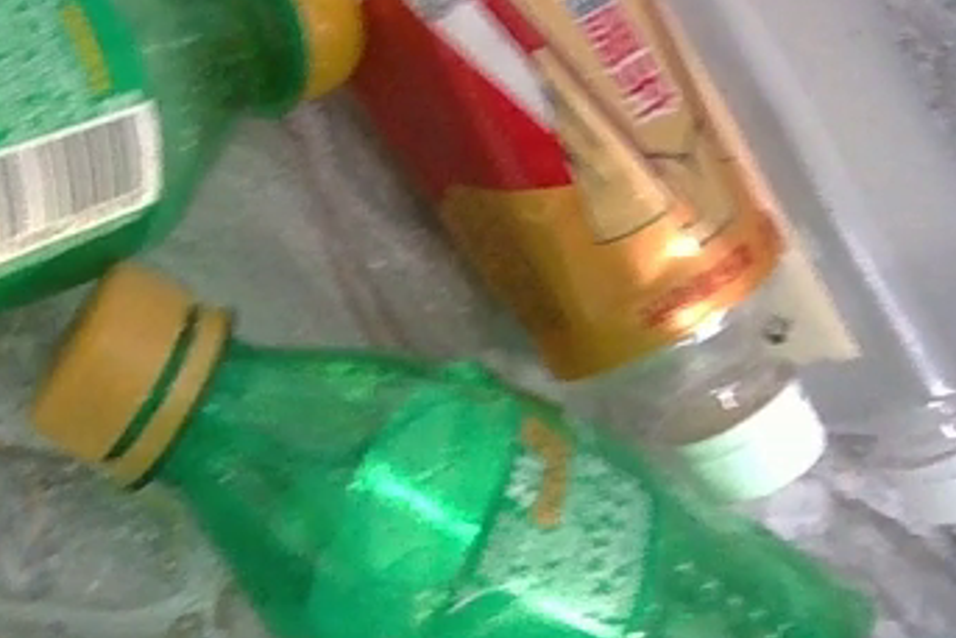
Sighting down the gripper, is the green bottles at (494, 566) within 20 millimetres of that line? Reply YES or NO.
NO

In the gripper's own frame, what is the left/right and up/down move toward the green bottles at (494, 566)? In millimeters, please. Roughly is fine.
9 to the right, 48 down

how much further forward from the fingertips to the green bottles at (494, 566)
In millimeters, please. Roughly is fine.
53

